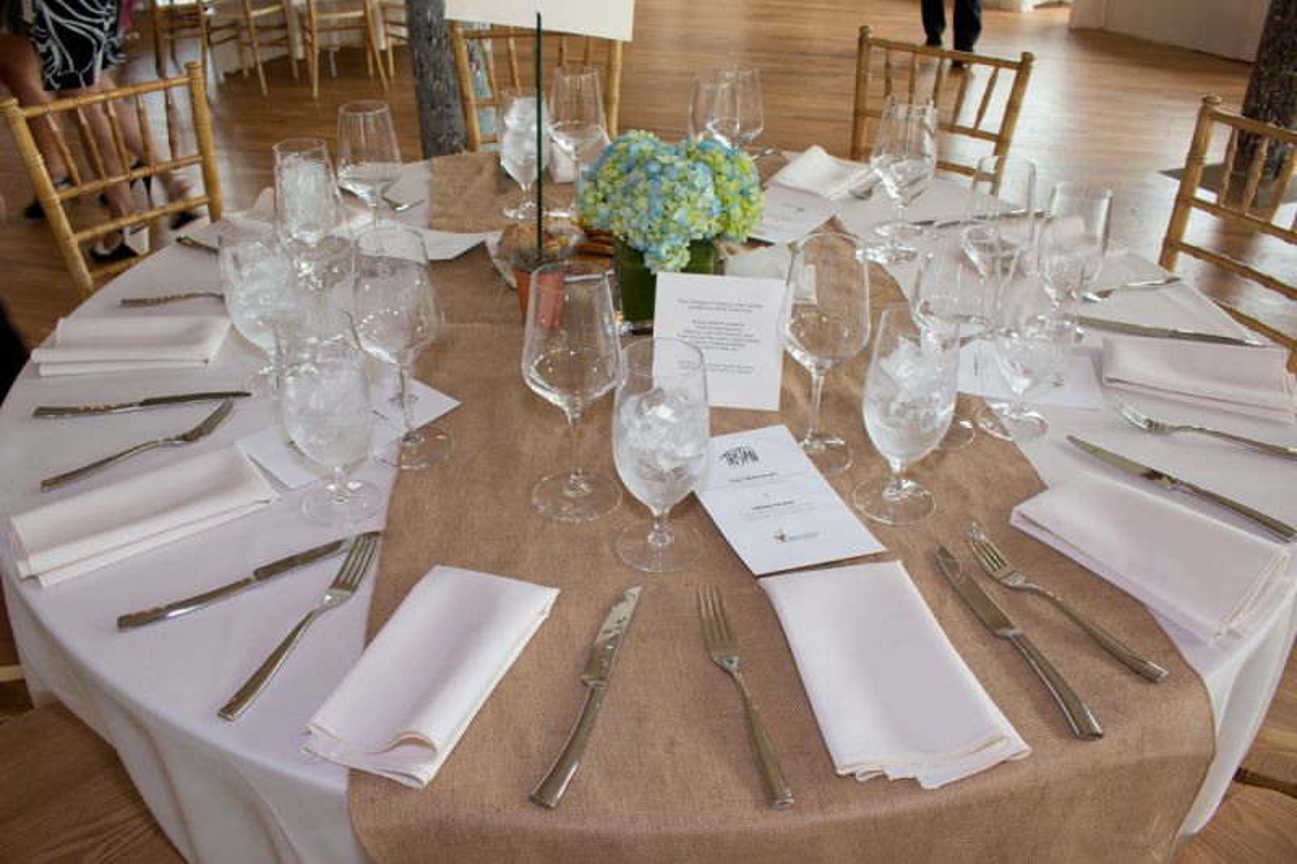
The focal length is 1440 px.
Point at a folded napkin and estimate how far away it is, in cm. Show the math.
Pixel: (136, 514)
Edges: (13, 556), (260, 475)
Size in pixels = sqrt((260 - 13)^2 + (556 - 475)^2) = 260 px
Physical size ≈ 20.5 cm
Distance = focal length * physical size / size in pixels = 1440 * 20.5 / 260 = 113.5 cm
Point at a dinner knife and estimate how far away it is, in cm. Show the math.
Pixel: (234, 585)
Edges: (117, 628), (357, 535)
Size in pixels = sqrt((357 - 117)^2 + (628 - 535)^2) = 257 px
Physical size ≈ 19.4 cm
Distance = focal length * physical size / size in pixels = 1440 * 19.4 / 257 = 108.7 cm
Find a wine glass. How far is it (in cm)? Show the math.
Pixel: (571, 375)
Edges: (568, 261), (574, 521)
Size in pixels = sqrt((574 - 568)^2 + (521 - 261)^2) = 260 px
Physical size ≈ 21.1 cm
Distance = focal length * physical size / size in pixels = 1440 * 21.1 / 260 = 116.9 cm
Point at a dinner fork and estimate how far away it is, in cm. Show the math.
Pixel: (730, 665)
Edges: (701, 585), (783, 806)
Size in pixels = sqrt((783 - 701)^2 + (806 - 585)^2) = 236 px
Physical size ≈ 16.7 cm
Distance = focal length * physical size / size in pixels = 1440 * 16.7 / 236 = 101.9 cm
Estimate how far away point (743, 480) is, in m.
1.201
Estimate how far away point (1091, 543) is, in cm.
110.4
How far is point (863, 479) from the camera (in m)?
1.210
